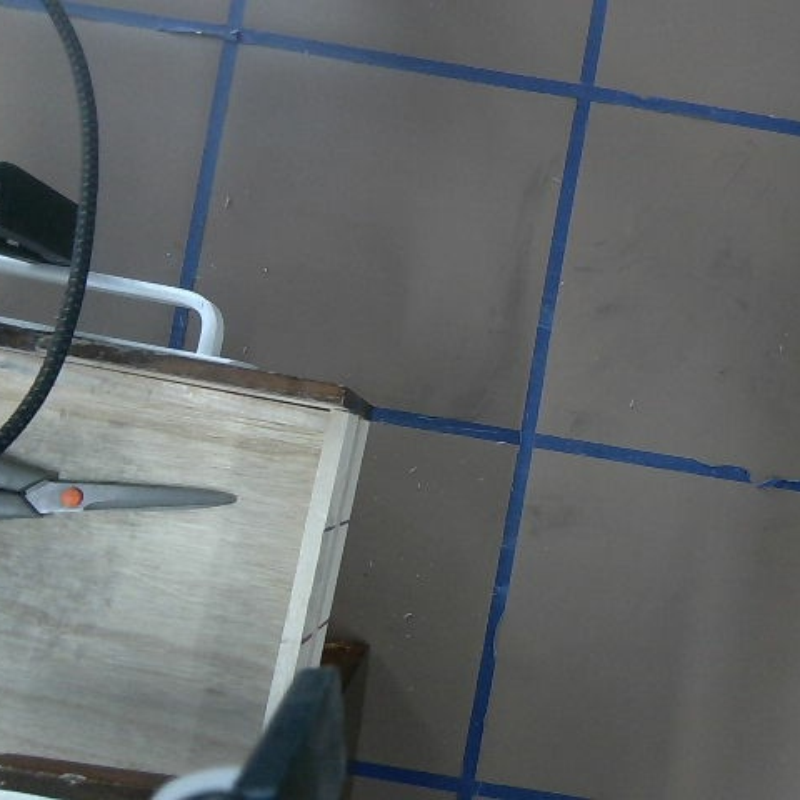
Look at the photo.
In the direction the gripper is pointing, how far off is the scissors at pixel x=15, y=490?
23.2 cm.

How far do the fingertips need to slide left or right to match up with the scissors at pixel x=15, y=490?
Left 26.9 cm.

